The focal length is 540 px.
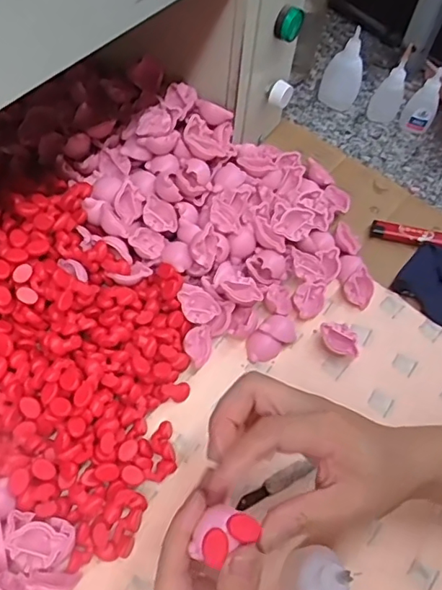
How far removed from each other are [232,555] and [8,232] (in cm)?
29.3

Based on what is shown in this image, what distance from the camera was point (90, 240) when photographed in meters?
0.435

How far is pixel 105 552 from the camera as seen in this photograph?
356mm

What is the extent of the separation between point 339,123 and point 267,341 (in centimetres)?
31.4

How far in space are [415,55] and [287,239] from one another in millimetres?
343

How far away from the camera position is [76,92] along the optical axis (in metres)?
0.518

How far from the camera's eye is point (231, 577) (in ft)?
0.866

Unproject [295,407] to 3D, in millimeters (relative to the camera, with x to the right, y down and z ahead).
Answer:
(42, 64, 305)

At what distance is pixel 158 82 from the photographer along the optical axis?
1.668 ft

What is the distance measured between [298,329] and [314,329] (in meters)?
0.014

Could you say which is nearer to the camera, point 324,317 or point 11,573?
point 11,573

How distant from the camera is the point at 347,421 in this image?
30.0 centimetres

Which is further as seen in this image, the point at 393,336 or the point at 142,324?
the point at 393,336

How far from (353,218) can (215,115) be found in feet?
0.563

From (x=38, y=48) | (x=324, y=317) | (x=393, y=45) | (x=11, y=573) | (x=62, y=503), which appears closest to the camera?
(x=38, y=48)

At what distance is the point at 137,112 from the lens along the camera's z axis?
503 millimetres

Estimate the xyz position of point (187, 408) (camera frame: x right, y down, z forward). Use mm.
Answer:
(-27, 90, 423)

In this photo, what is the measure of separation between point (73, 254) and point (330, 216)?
243 mm

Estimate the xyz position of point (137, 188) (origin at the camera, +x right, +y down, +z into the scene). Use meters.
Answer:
(-0.071, -0.090, 0.451)

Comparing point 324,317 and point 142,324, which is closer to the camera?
point 142,324

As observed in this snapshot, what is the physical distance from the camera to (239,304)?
0.451m

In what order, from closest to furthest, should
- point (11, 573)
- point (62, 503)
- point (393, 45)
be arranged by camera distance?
point (11, 573) < point (62, 503) < point (393, 45)

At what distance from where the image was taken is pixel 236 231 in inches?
18.14
